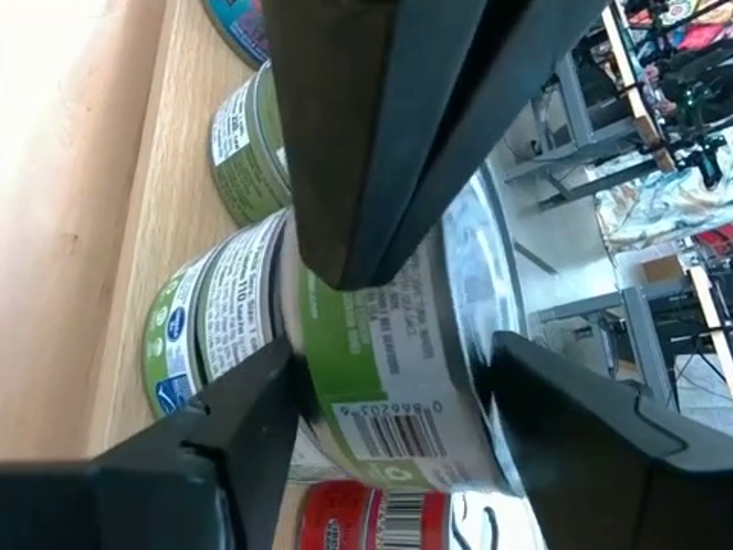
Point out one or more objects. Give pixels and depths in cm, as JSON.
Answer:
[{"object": "red-labelled can", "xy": [376, 512], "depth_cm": 15.8}, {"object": "green-labelled can", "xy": [384, 375], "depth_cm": 9.3}]

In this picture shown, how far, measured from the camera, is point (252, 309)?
0.117 metres

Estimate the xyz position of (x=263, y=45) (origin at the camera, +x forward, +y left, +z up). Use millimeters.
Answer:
(220, 46, 103)

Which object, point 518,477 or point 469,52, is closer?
point 469,52

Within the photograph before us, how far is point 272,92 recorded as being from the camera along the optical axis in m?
0.174

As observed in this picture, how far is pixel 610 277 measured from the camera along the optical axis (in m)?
4.229

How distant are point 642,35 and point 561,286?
1.787 m

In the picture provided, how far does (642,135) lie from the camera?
2.828 metres

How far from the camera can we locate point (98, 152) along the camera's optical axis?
0.682ft

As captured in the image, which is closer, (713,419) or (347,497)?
(347,497)

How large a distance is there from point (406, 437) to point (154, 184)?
13.1 centimetres

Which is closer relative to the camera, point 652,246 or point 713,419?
point 713,419

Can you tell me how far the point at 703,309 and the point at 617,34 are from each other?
5.608 ft

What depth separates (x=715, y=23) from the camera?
3317 millimetres

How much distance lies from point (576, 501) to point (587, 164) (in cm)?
367.8

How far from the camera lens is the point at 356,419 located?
0.099m

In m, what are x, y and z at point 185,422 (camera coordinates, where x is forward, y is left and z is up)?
(0.067, 0.025, -0.020)

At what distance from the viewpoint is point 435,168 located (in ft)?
0.211
